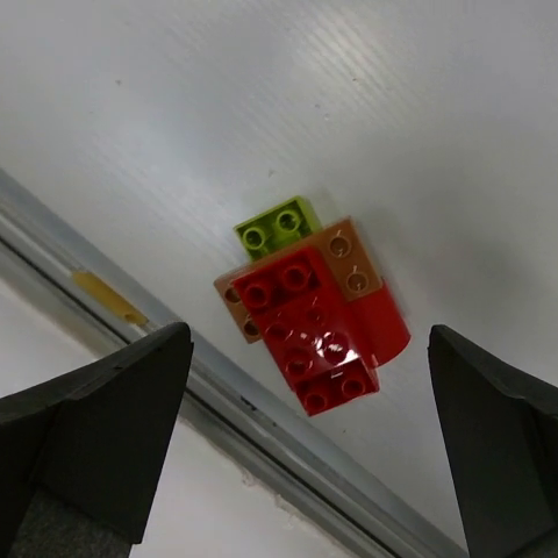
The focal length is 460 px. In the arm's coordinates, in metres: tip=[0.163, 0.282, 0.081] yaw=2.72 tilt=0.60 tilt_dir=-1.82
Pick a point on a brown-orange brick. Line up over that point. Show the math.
Brown-orange brick: pixel (350, 257)
Spot straight below the gripper: (315, 314)
Gap right in the picture ≈ 0.010 m
Gap up in the picture ≈ 0.017 m
Picture right, in the arm's axes = (cos(yaw), sin(yaw)) = (cos(2.72), sin(2.72)) = (-0.912, 0.409)
Picture up, in the arm's axes = (-sin(yaw), cos(yaw)) = (-0.409, -0.912)
Move = gap right × picture right + gap up × picture up = 0.010 × (-0.912, 0.409) + 0.017 × (-0.409, -0.912) = (-0.016, -0.011) m
Target = tip + move = (0.163, 0.282) + (-0.016, -0.011) = (0.147, 0.271) m
Distance to move = √((-0.016)² + (-0.011)²) = 0.019 m
Lined up before the move (within 0.02 m)? 0.019 < 0.02, so yes
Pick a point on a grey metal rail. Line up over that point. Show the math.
Grey metal rail: pixel (259, 419)
Spot straight below the gripper: (315, 314)
Gap right in the picture ≈ -0.040 m
Gap up in the picture ≈ -0.080 m
Picture right, in the arm's axes = (cos(yaw), sin(yaw)) = (cos(2.72), sin(2.72)) = (-0.912, 0.409)
Picture up, in the arm's axes = (-sin(yaw), cos(yaw)) = (-0.409, -0.912)
Move = gap right × picture right + gap up × picture up = -0.040 × (-0.912, 0.409) + (-0.080) × (-0.409, -0.912) = (0.069, 0.057) m
Target = tip + move = (0.163, 0.282) + (0.069, 0.057) = (0.232, 0.339) m
Distance to move = √(0.069² + 0.057²) = 0.089 m
Lined up before the move (within 0.02 m)? 0.089 ≥ 0.02, so no
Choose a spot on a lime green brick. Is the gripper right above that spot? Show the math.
Lime green brick: pixel (279, 226)
Spot straight below the gripper: (315, 314)
Gap right in the picture ≈ -0.019 m
Gap up in the picture ≈ 0.028 m
Picture right, in the arm's axes = (cos(yaw), sin(yaw)) = (cos(2.72), sin(2.72)) = (-0.912, 0.409)
Picture up, in the arm's axes = (-sin(yaw), cos(yaw)) = (-0.409, -0.912)
Move = gap right × picture right + gap up × picture up = -0.019 × (-0.912, 0.409) + 0.028 × (-0.409, -0.912) = (0.006, -0.033) m
Target = tip + move = (0.163, 0.282) + (0.006, -0.033) = (0.169, 0.249) m
Distance to move = √(0.006² + (-0.033)²) = 0.034 m
Lined up (within 0.02 m)? 0.034 ≥ 0.02, so no
